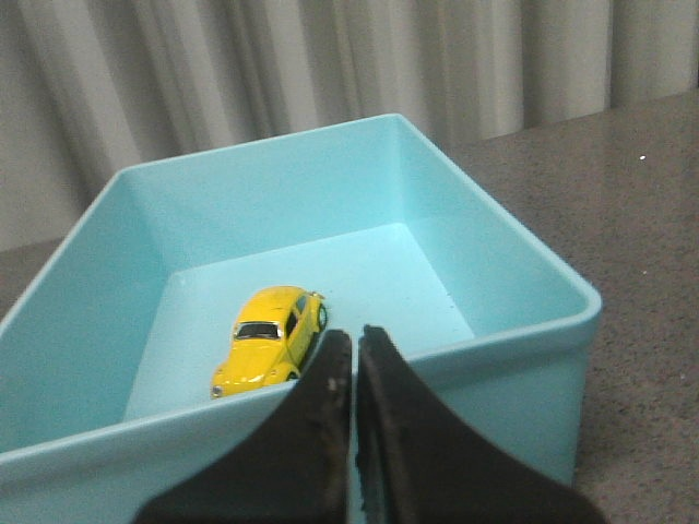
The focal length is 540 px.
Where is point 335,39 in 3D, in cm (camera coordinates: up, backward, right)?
(22.6, -61.0, -1.6)

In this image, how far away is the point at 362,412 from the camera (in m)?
0.097

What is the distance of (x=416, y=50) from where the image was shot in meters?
0.607

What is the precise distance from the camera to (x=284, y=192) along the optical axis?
1.449ft

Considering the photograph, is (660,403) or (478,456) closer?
(478,456)

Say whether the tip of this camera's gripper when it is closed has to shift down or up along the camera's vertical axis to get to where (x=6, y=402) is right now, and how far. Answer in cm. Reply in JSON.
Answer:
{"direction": "down", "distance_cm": 3.4}

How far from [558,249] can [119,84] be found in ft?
1.575

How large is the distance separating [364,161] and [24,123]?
403mm

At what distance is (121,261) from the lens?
1.244 ft

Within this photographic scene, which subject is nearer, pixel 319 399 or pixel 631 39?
pixel 319 399

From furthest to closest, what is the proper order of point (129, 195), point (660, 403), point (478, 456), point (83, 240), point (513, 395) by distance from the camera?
point (129, 195), point (83, 240), point (660, 403), point (513, 395), point (478, 456)

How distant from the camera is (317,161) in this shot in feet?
1.423

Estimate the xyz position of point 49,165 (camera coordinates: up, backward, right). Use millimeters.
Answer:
(85, -620, -343)

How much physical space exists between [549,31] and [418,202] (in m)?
0.399

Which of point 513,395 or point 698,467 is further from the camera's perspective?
point 698,467

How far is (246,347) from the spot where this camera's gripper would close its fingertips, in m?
0.190

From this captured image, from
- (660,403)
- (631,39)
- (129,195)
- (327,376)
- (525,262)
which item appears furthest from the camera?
(631,39)

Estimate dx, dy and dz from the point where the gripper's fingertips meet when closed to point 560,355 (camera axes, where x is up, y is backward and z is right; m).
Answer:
(-0.005, -0.065, 0.071)

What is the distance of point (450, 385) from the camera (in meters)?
0.180

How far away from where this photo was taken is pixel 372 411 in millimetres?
86

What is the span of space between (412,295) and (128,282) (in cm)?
19.9

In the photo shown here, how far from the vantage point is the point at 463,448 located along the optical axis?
0.227 feet

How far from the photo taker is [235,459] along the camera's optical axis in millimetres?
62

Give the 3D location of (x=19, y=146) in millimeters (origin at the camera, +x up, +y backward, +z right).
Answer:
(104, -603, -367)

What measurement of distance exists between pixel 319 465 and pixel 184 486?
0.015m

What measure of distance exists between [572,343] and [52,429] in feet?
0.741

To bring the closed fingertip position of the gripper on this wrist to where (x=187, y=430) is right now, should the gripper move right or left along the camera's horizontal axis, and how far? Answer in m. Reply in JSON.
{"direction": "left", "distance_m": 0.051}
